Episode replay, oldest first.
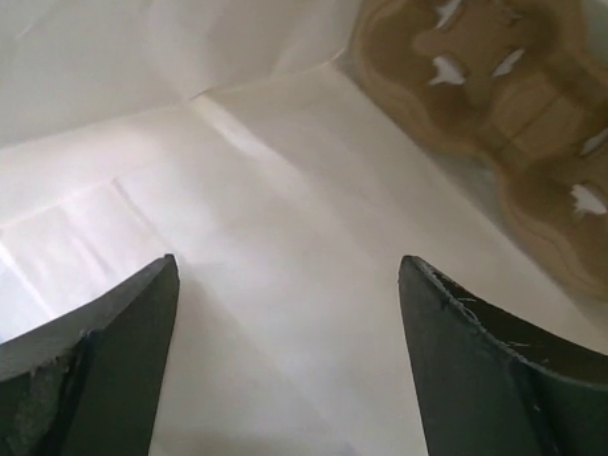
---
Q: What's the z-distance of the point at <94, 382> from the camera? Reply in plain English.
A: Estimated at 8.8 cm.
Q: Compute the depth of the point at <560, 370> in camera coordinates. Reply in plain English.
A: Approximately 7.2 cm.
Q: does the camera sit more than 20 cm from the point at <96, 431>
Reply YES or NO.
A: NO
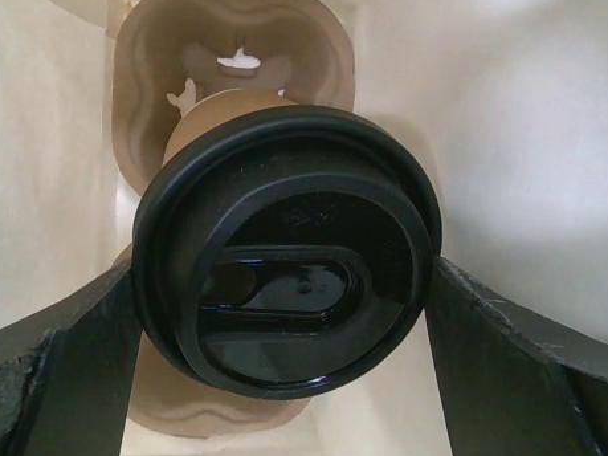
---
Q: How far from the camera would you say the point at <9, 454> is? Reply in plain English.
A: Estimated at 7.5 cm.
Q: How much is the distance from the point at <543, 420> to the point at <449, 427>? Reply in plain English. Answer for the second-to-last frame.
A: Close to 4.2 cm.
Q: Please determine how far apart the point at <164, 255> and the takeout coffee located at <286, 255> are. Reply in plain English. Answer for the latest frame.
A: Looks like 3.0 cm.
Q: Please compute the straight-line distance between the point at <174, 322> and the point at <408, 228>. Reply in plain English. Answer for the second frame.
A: Around 6.3 cm, point to point.
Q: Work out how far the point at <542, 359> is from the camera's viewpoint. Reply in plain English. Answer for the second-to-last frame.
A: Approximately 7.8 cm.
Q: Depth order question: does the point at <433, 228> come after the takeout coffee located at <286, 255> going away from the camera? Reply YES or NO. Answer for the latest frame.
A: YES
